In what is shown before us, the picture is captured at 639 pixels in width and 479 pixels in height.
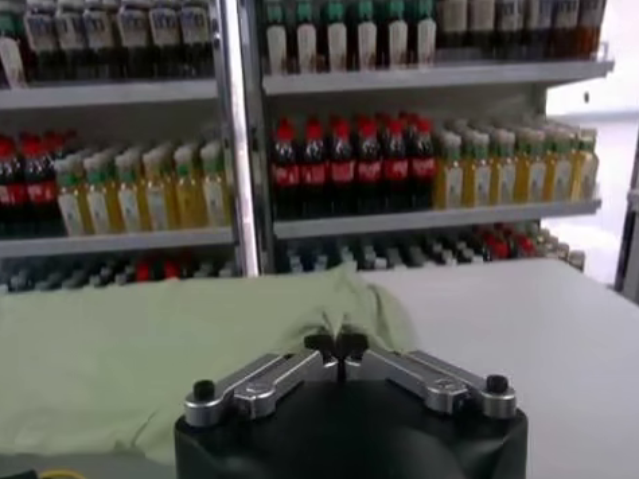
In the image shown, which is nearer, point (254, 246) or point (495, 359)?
point (495, 359)

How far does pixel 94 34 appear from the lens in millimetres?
1051

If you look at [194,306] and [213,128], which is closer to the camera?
[194,306]

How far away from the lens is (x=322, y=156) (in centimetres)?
114.4

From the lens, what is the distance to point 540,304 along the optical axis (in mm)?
523

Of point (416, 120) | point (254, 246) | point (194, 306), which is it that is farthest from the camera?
point (416, 120)

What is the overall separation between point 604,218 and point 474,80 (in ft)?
3.194

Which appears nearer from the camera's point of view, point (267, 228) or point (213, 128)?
point (267, 228)

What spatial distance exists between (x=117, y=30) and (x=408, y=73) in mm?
713

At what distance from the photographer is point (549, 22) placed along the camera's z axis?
3.633 ft

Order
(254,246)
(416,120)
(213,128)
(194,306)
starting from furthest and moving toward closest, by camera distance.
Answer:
(213,128) > (416,120) > (254,246) > (194,306)

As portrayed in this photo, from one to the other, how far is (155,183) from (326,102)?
0.592m

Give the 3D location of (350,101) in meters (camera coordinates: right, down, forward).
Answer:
(0.099, -0.439, 1.404)

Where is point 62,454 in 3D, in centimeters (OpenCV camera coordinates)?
(-19.6, 16.4, 33.5)

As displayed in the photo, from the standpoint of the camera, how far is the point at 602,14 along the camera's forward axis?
110.2cm

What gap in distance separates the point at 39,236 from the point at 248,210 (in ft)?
1.877

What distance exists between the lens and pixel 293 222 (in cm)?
114.0

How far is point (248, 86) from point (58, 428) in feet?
2.693

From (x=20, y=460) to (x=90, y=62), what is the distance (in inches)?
39.83

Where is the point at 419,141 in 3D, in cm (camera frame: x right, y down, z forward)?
(25.8, -25.2, 113.8)

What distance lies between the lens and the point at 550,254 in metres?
1.245

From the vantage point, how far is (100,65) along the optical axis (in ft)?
3.525

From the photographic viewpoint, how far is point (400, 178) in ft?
3.795
